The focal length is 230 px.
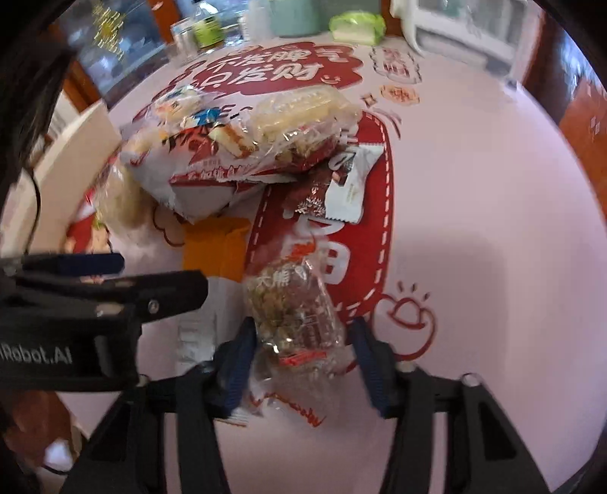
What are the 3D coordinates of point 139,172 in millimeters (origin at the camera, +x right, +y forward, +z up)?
(-113, 120, 61)

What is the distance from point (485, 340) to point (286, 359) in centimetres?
12.5

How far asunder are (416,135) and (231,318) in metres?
0.216

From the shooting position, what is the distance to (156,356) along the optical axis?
0.127 meters

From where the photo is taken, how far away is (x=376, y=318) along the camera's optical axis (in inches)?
4.90

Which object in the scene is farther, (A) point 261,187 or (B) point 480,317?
(A) point 261,187

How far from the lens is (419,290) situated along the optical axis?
0.128 m

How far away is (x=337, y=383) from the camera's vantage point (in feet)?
0.372

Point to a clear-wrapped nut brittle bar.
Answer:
(294,315)

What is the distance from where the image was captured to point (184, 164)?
127 millimetres

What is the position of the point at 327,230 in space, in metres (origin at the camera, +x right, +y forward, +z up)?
(0.015, 0.148, 0.020)

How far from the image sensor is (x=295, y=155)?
127 mm

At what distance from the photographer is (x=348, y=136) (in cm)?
18.1

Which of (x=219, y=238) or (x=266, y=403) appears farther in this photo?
(x=219, y=238)

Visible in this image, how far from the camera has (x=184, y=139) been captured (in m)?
0.129

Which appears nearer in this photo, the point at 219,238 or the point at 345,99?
the point at 219,238

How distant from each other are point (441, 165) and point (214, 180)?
0.583ft

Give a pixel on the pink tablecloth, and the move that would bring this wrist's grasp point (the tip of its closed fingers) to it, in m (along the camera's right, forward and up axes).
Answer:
[474,213], offset (0.131, 0.013, 0.074)

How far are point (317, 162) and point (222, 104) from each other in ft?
0.646
